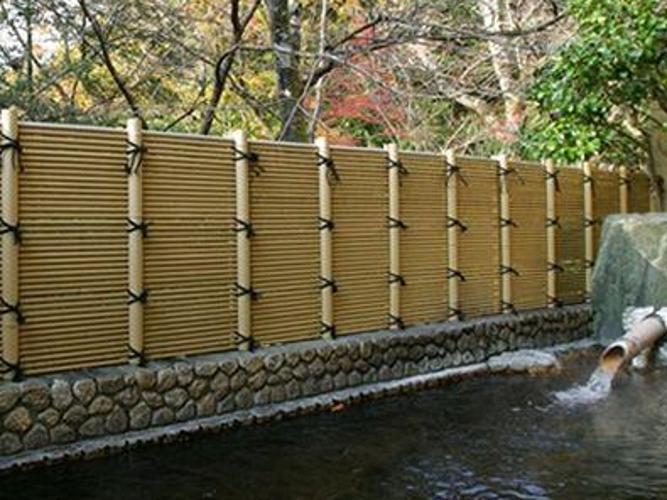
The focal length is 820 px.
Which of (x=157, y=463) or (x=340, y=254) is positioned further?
(x=340, y=254)

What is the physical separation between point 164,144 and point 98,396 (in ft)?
7.65

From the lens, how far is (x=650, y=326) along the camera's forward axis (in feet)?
40.1

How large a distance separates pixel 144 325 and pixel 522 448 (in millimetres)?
3375

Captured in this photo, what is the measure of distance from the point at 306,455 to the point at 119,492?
1793 mm

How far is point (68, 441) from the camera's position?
6.27 meters

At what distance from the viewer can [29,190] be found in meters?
6.10

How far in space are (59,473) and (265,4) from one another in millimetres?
8676

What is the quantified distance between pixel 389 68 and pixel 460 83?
6.34ft

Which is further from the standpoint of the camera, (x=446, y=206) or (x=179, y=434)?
(x=446, y=206)

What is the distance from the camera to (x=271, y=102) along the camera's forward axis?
13.5 metres

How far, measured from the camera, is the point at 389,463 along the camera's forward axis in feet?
22.4

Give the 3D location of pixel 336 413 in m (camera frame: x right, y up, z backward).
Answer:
(-0.02, -1.62, -8.44)

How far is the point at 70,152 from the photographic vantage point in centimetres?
643

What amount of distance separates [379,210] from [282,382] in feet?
8.31

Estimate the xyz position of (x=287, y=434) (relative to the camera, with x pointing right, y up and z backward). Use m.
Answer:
(-0.45, -1.66, -7.51)

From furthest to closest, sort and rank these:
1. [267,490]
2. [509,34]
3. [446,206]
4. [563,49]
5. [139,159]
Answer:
1. [563,49]
2. [446,206]
3. [509,34]
4. [139,159]
5. [267,490]

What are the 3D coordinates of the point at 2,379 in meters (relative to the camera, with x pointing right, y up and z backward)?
(-2.53, -1.00, -5.91)

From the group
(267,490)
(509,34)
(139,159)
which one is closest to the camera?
(267,490)

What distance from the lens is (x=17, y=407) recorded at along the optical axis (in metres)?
5.90

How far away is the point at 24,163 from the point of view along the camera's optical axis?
19.9ft

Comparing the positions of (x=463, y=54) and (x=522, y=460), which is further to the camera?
(x=463, y=54)

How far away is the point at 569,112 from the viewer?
13.4 metres
